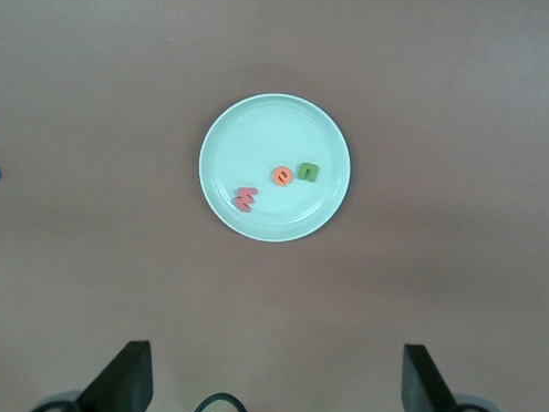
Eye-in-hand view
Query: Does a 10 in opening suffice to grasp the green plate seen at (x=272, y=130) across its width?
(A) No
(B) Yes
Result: (B)
